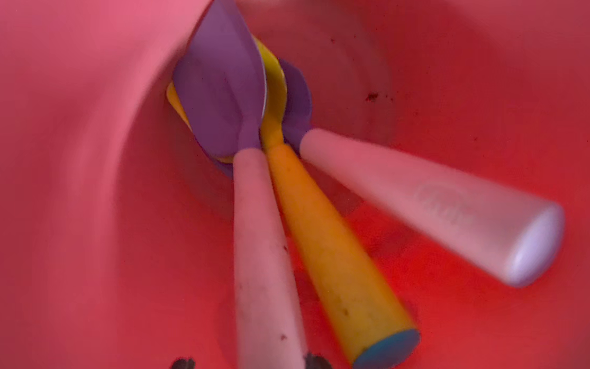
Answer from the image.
What's the camera's distance to the surface at (523,217) (mm)?
105
Estimate depth: the surface at (519,330). (Unit: mm)
115
depth of the surface at (448,360)
(Unit: mm)
124
Compute the norm of the vector from the surface at (395,333) to the surface at (283,333). (Unit: mm)
34
Find the depth of the surface at (503,206). (Unit: mm)
108
Does the surface at (283,333) sit beyond the 78 mm mark from the camera? Yes or no?
yes
What depth does the camera see the surface at (395,333) at (mm)?
116
How far is the surface at (339,291) from me, looking through this camera (mm)?
127
